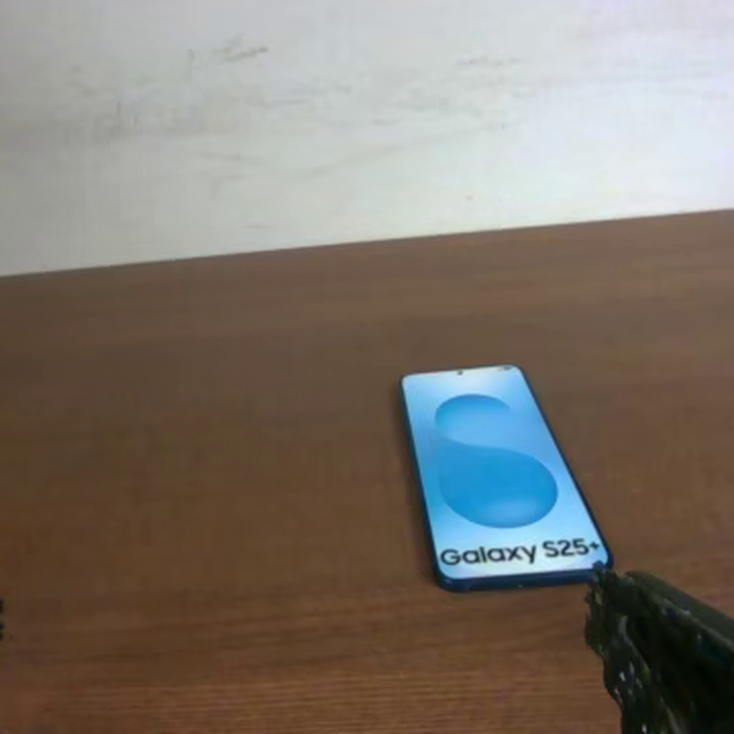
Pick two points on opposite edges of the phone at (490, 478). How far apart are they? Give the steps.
Real size ≈ 7.4 cm
Endpoints: (423, 491), (567, 465)
Size in the image = √((567 - 423)² + (491 - 465)²) = 146 px
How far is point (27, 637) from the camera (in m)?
0.287
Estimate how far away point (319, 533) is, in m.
0.320
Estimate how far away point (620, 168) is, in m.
0.576
